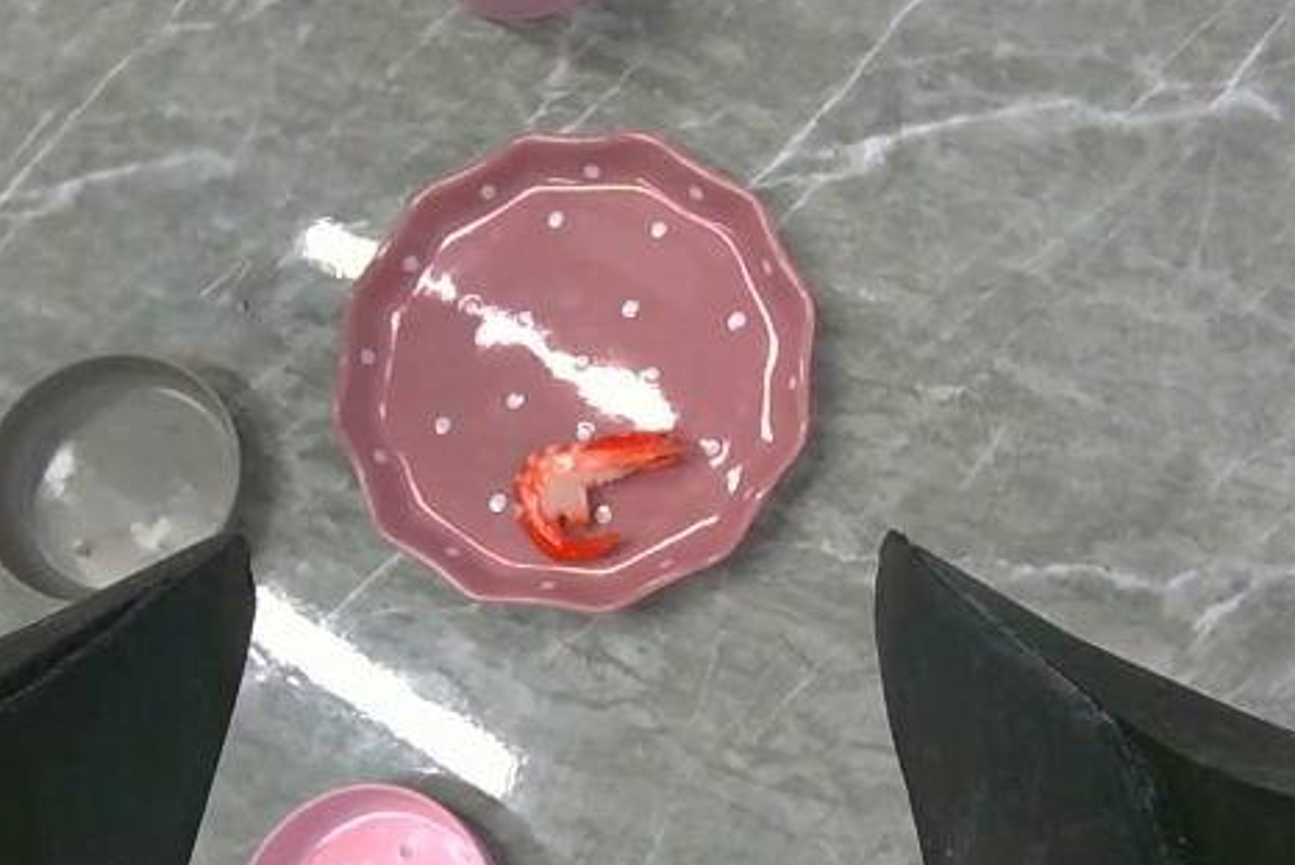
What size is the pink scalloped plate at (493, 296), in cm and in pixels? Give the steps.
Real span ≈ 19.2 cm
Edge pixels: (575, 137), (575, 607)
Apparent span = 607 - 137 = 470 px
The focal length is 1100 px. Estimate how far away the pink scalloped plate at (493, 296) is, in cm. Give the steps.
Depth = focal length × real span / apparent span = 1100 × 19.2 / 470 = 44.9 cm
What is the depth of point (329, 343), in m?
0.484
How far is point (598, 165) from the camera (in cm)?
45.5
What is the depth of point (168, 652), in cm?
12.1
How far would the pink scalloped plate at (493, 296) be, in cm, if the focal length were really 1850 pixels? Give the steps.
Depth = focal length × real span / apparent span = 1850 × 19.2 / 470 = 75.6 cm
